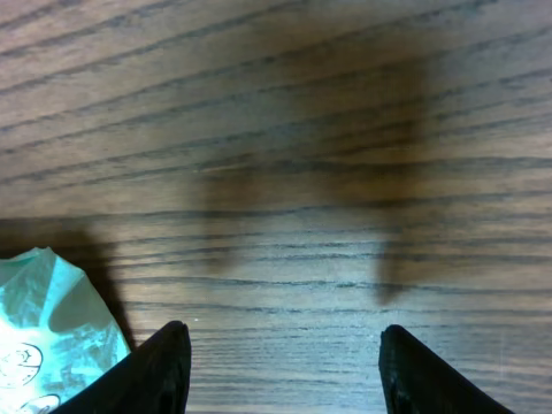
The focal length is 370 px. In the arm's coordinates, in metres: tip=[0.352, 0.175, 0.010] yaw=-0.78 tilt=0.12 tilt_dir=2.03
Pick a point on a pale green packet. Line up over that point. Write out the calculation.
Pale green packet: pixel (24, 340)
Going straight down, the gripper lands at: (295, 301)
Gap right in the image ≈ -0.061 m
Gap up in the image ≈ 0.005 m, ignoring height (the point only appears below the landing spot because of the viewpoint)
Image right, in the arm's axes = (cos(yaw), sin(yaw)) = (cos(-0.78), sin(-0.78)) = (0.711, -0.703)
Image up, in the arm's axes = (-sin(yaw), cos(yaw)) = (0.703, 0.711)
Move = gap right × image right + gap up × image up = -0.061 × (0.711, -0.703) + 0.005 × (0.703, 0.711) = (-0.040, 0.046) m
Goal = tip + move = (0.352, 0.175) + (-0.040, 0.046) = (0.312, 0.221) m
Distance to move = √((-0.040)² + 0.046²) = 0.061 m
Lined up already (within 0.02 m)? 0.061 ≥ 0.02, so no
